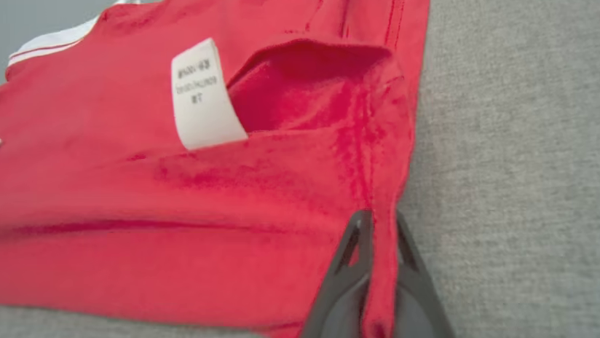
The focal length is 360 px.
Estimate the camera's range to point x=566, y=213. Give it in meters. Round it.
Roughly 0.08 meters.

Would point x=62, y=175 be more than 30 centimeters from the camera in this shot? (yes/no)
No

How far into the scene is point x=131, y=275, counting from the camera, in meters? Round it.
That's 0.14 meters.

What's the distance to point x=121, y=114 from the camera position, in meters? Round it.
It's 0.21 meters away.

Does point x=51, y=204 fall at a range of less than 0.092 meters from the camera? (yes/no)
No

